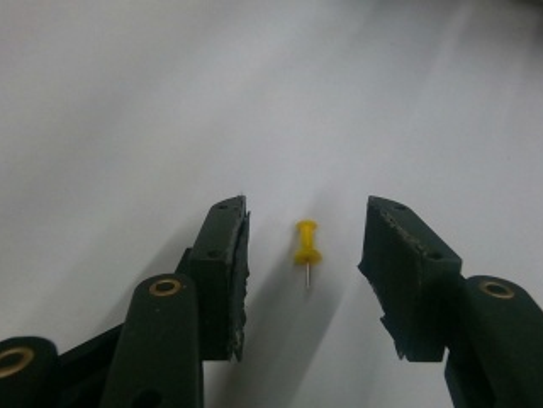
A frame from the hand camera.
Input: How far into the scene is the small yellow plastic pushpin near x=306, y=247, counting from the camera? Round it.
Output: Approx. 12 cm.
Input: Which one is closer to the lens, pixel x=89, y=118 or pixel x=411, y=240, in this image?
Output: Pixel x=411, y=240.
Input: Quick check: how far is pixel x=464, y=206 from the small yellow plastic pushpin near x=306, y=247? Round it.
Output: Approx. 7 cm.
Input: For pixel x=452, y=67 and pixel x=226, y=172, whose distance to the camera is larger?
Output: Pixel x=452, y=67.
Input: How far is it from pixel x=386, y=305 over to pixel x=226, y=172? Round it.
Output: Approx. 7 cm.
Input: Find the depth of pixel x=464, y=206. Round it.
Output: Approx. 15 cm.
Input: Estimate the camera's range to pixel x=123, y=235. Round it.
Output: Approx. 11 cm.
Input: At what distance from the camera does pixel x=386, y=305 appear? Round it.
Output: Approx. 9 cm.
